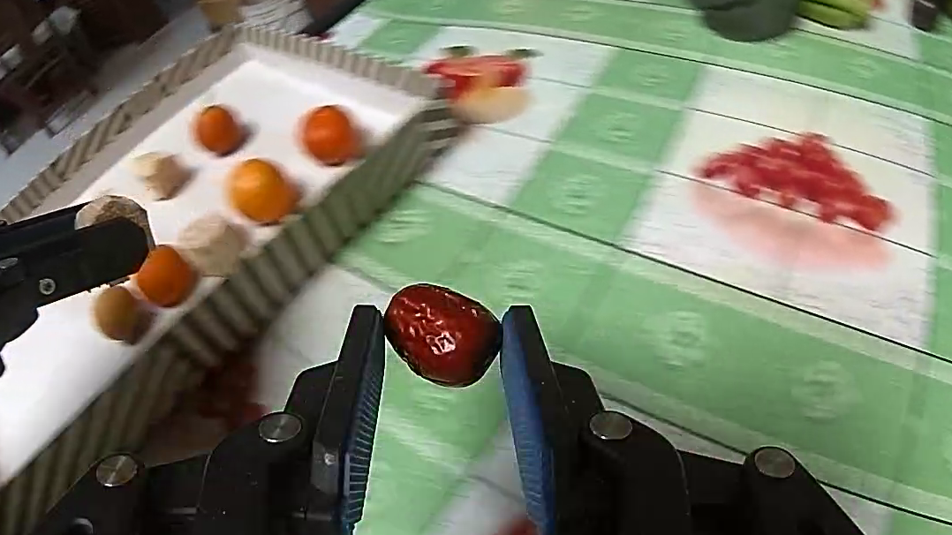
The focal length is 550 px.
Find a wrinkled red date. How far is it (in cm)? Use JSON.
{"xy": [442, 334], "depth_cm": 11.2}
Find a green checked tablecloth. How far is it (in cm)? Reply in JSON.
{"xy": [693, 266], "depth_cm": 19.4}
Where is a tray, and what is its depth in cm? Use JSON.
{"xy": [287, 80], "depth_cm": 37.4}
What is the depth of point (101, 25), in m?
3.24
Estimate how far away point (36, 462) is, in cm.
15.3
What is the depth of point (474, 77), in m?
0.33
